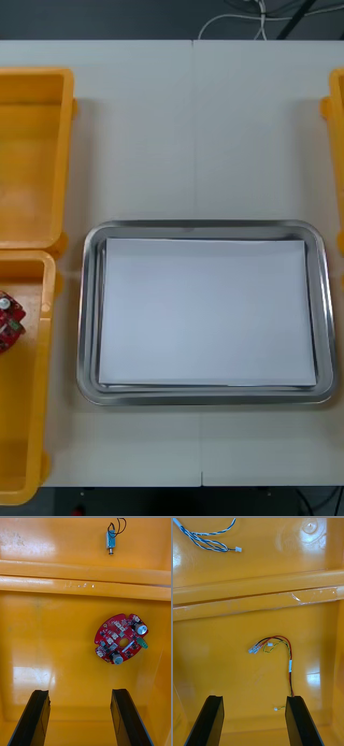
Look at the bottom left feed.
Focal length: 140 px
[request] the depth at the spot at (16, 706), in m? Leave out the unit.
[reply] 0.281
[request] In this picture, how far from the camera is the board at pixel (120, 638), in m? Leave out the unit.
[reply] 0.231
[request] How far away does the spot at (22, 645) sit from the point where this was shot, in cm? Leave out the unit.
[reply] 23.9
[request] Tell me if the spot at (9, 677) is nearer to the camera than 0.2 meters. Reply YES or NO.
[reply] NO
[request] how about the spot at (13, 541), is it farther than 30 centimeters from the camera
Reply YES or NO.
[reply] NO
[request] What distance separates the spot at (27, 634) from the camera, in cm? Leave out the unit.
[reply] 23.4
